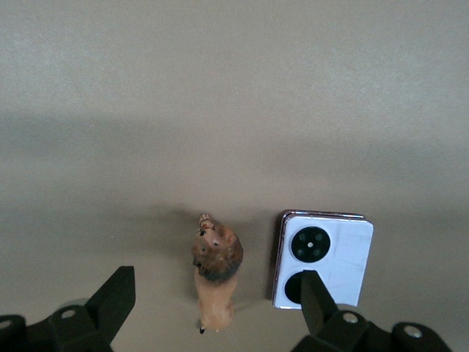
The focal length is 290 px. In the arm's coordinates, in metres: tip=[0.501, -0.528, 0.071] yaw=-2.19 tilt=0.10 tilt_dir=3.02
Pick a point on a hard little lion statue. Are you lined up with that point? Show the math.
Hard little lion statue: at (217, 248)
Spot straight below the gripper: (219, 274)
Offset right in the picture ≈ 0.000 m
Offset up in the picture ≈ 0.017 m
Picture right, in the arm's axes = (cos(yaw), sin(yaw)) = (cos(-2.19), sin(-2.19)) = (-0.580, -0.814)
Picture up, in the arm's axes = (-sin(yaw), cos(yaw)) = (0.814, -0.580)
Move = offset right × picture right + offset up × picture up = 0.000 × (-0.580, -0.814) + 0.017 × (0.814, -0.580) = (0.014, -0.010) m
New position = tip + move = (0.501, -0.528) + (0.014, -0.010) = (0.515, -0.538) m
Distance to move = √(0.014² + (-0.010)²) = 0.017 m
Lined up (within 0.02 m)? 0.017 < 0.02, so yes
